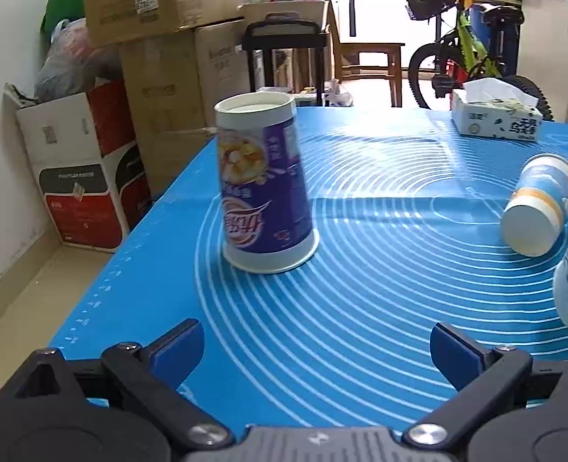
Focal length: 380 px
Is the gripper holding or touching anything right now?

No, nothing between the fingers.

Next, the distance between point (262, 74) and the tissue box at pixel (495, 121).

~85.7 centimeters.

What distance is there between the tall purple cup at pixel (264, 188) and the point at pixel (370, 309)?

~11.1 centimeters.

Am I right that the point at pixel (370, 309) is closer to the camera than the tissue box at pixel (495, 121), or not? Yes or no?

Yes.

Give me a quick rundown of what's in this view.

A purple snack canister with a white lid stands on a blue surface with white curved lines, and a white and blue cylindrical item lies on its side to the right. A tissue box sits at the far edge. Cardboard boxes are stacked on the left, with a bicycle and wooden furniture in the background.

